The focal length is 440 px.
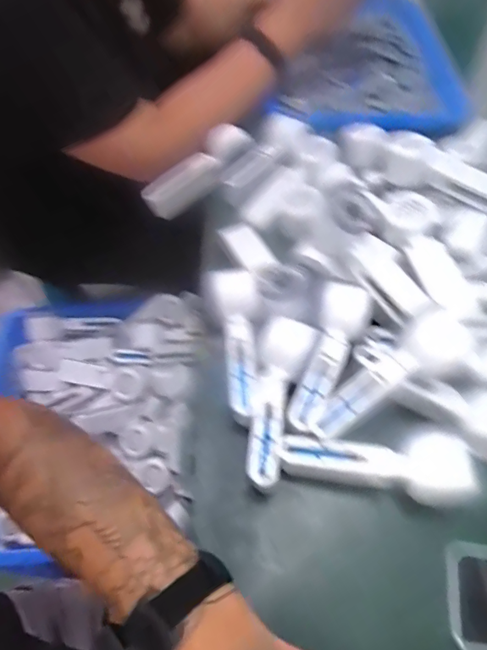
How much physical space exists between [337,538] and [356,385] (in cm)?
13.5

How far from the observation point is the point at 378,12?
807 millimetres

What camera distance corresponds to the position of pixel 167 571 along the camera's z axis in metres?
0.28

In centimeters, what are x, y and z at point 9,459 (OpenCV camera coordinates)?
(-16.0, 9.3, 31.6)

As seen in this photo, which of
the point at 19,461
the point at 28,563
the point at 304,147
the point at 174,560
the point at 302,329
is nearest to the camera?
the point at 174,560

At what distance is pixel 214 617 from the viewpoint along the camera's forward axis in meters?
0.27

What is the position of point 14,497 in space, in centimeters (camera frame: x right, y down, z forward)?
(-15.8, 12.0, 31.7)

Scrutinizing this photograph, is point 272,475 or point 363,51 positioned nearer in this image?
point 272,475

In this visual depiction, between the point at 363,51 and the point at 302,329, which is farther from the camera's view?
the point at 363,51

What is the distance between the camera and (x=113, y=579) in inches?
11.33

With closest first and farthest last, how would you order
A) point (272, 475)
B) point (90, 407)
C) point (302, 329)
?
1. point (272, 475)
2. point (302, 329)
3. point (90, 407)

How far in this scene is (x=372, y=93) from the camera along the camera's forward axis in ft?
2.45

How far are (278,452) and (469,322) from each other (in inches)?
8.98

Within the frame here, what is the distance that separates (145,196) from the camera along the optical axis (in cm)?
59.3

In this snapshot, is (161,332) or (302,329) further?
(161,332)

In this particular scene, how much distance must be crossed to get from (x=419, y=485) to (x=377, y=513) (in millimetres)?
45

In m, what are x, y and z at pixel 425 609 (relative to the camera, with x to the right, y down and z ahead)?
(0.144, 0.225, 0.334)

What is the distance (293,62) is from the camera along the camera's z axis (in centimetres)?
67.7

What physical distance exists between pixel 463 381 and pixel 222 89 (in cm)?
53.0

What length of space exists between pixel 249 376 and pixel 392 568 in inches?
8.06

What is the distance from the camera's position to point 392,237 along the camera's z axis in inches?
19.01

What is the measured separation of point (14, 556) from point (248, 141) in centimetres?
68.1

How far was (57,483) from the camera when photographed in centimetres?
31.9
